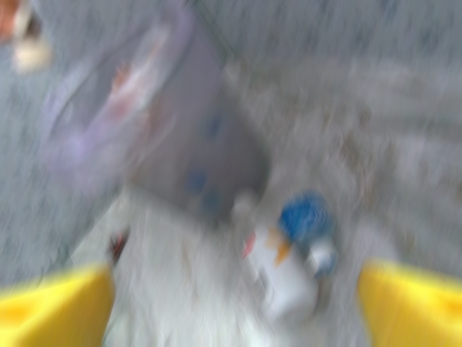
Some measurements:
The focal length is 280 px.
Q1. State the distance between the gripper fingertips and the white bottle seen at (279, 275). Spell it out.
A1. Twenty-six centimetres.

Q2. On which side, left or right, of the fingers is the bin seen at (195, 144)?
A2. Left.

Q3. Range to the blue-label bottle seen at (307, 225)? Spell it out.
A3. Thirty-six centimetres.

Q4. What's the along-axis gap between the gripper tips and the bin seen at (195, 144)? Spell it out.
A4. Twenty-nine centimetres.

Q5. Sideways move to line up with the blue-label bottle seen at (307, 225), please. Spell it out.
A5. Right by ten centimetres.

